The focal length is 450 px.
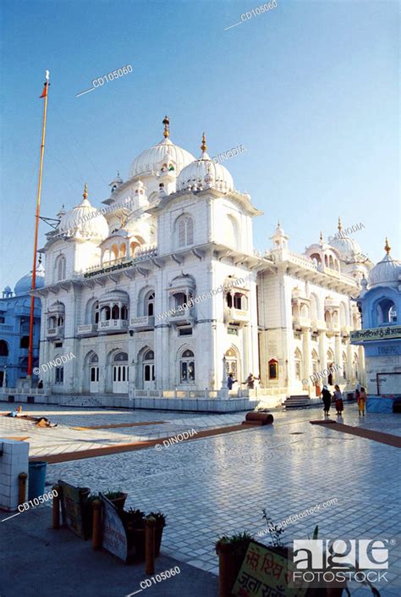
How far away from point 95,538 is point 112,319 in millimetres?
27689

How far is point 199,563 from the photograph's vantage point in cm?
471

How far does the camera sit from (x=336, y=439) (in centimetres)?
1297

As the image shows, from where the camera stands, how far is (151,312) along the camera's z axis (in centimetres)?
3209

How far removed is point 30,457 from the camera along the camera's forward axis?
10.8 meters

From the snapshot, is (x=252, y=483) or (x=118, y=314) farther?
(x=118, y=314)

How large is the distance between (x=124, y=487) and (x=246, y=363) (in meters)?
20.9

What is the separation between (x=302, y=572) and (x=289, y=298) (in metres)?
29.2

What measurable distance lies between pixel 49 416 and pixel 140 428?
8.46 m

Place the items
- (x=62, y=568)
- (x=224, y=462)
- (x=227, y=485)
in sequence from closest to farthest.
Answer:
(x=62, y=568) < (x=227, y=485) < (x=224, y=462)

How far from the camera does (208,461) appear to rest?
33.0 ft

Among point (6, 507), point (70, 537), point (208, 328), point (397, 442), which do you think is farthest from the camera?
point (208, 328)

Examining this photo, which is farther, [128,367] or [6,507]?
[128,367]

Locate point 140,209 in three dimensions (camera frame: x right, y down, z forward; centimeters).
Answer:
(-500, -745, 3806)

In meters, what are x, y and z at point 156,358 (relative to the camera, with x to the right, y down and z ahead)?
(-2.82, 3.82, 28.83)

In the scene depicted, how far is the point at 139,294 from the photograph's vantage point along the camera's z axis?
32062mm

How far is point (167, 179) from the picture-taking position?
38906 millimetres

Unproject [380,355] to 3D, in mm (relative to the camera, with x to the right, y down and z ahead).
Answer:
(8960, 2825, 22609)

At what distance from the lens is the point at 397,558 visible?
4750 mm

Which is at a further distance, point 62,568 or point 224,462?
point 224,462

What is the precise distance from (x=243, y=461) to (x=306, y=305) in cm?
2466

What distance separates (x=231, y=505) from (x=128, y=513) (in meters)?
2.24

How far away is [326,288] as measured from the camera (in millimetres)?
37656
